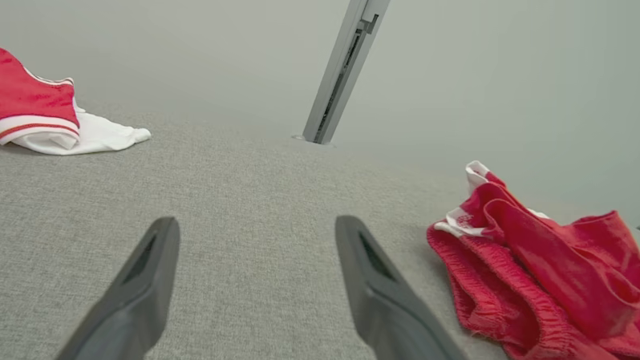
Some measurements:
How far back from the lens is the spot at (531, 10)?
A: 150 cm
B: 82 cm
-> B
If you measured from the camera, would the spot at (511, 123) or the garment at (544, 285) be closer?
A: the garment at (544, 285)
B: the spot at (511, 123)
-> A
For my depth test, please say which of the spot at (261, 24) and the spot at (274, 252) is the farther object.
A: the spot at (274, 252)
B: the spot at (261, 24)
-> B
